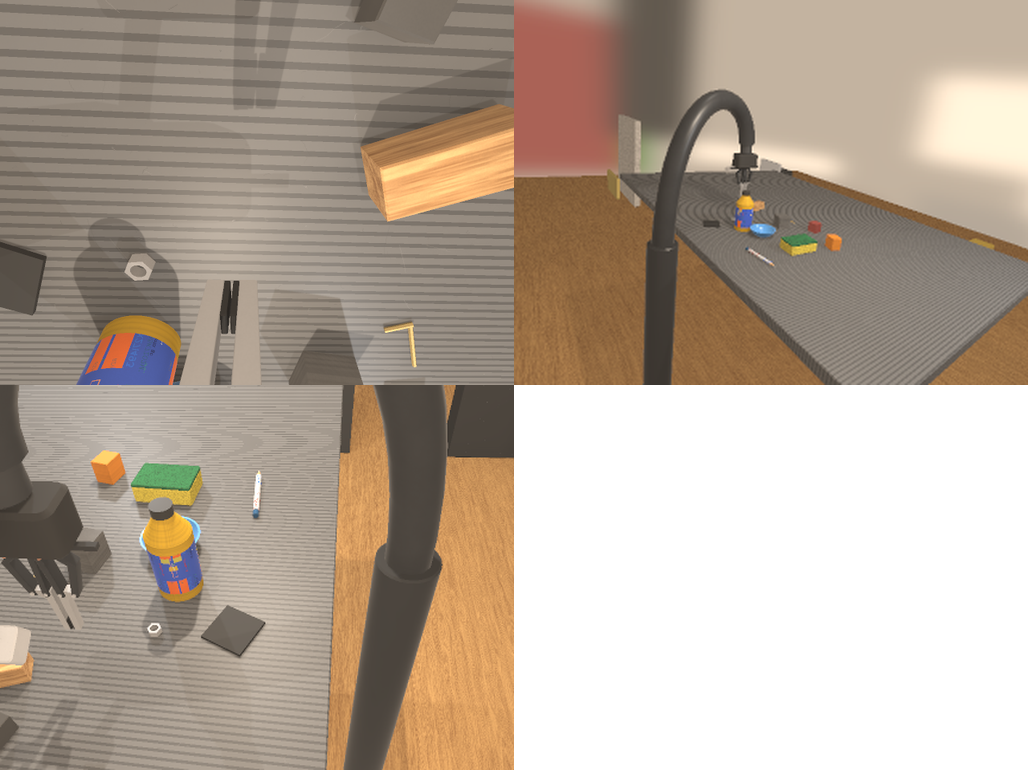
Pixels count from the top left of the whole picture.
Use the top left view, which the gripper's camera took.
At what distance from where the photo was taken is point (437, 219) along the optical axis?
189 millimetres

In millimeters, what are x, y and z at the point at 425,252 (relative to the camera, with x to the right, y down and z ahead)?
(115, 41, 202)

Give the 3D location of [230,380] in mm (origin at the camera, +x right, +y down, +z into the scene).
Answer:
(-25, 173, 272)

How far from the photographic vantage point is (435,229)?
193mm

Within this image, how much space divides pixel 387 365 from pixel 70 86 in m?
0.319

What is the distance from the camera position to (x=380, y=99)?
15.1 centimetres

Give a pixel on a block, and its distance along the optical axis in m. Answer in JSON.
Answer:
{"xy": [442, 162], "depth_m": 0.136}

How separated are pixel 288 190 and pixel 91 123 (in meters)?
0.113

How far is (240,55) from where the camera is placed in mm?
140

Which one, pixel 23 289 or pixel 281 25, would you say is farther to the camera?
pixel 23 289

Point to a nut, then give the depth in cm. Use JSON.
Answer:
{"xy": [137, 270], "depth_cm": 20.1}

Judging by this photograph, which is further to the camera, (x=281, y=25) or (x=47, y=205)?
(x=47, y=205)

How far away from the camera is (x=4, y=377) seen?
0.264m

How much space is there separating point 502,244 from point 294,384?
7.72 inches

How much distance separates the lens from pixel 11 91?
0.146 meters

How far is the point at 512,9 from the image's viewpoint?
13.3 centimetres

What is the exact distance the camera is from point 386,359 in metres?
0.261

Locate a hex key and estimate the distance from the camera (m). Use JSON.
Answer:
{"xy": [410, 338], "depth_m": 0.242}

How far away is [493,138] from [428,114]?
0.033m

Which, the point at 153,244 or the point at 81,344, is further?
the point at 81,344
